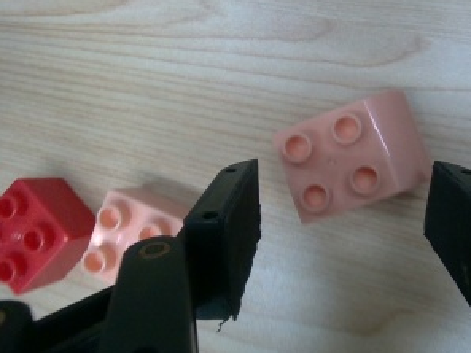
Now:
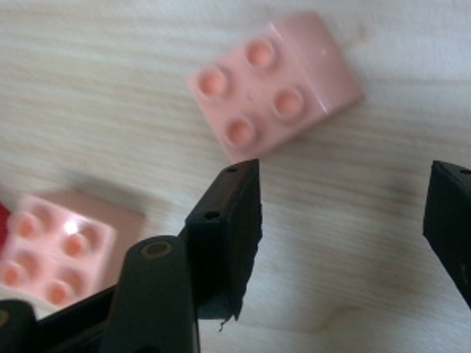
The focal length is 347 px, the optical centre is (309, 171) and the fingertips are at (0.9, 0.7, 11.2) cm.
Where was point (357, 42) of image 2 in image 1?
[414, 53]
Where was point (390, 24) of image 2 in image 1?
[446, 37]
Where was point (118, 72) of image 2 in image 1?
[190, 83]
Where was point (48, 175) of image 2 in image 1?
[123, 175]
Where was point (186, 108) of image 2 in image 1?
[251, 114]
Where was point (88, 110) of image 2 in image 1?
[161, 117]
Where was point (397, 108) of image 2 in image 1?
[452, 116]
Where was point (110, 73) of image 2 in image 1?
[182, 85]
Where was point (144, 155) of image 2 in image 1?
[209, 157]
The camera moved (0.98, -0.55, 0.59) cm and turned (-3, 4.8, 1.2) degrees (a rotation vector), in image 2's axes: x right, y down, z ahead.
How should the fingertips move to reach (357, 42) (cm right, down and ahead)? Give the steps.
Same point in image 1: (414, 53)
Lens distortion: small
Without the rotation = (414, 53) rotated by (3, -4.8, -1.2) degrees = (382, 33)
Shift in x = 382 - 357 = 25 px
Pixels from centre = 382 - 309 = 73 px
Depth = (focal length * move right - pixels from centre * move ahead) / shift = (347 * 0.98 - 73 * 0.59) / 25 = (340.06 - 43.07) / 25 = 296.99 / 25 = 11.9 cm
Right of the camera = (x - centre x) * depth / focal length = (357 - 309) * 11.9 / 347 = 1.6 cm
Down from the camera = (y - centre y) * depth / focal length = (42 - 171) * 11.9 / 347 = -4.4 cm
Offset = (right, down, depth) - fingertips = (1.6, -4.4, 11.9) - (0.9, 0.7, 11.2) = (0.7, -5.1, 0.7) cm
Between the fingers? no
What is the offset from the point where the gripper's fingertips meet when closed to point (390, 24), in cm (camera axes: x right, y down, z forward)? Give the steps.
Same point in image 1: (446, 37)
Lens distortion: small
Without the rotation = (446, 37) rotated by (3, -4.8, -1.2) degrees = (413, 17)
Shift in x = 413 - 390 = 23 px
Pixels from centre = 413 - 309 = 104 px
Depth = (focal length * move right - pixels from centre * move ahead) / shift = (347 * 0.98 - 104 * 0.59) / 23 = (340.06 - 61.36) / 23 = 278.7 / 23 = 12.1 cm
Right of the camera = (x - centre x) * depth / focal length = (390 - 309) * 12.1 / 347 = 2.8 cm
Down from the camera = (y - centre y) * depth / focal length = (24 - 171) * 12.1 / 347 = -5.1 cm
Offset = (right, down, depth) - fingertips = (2.8, -5.1, 12.1) - (0.9, 0.7, 11.2) = (1.9, -5.8, 0.9) cm
Between the fingers? no
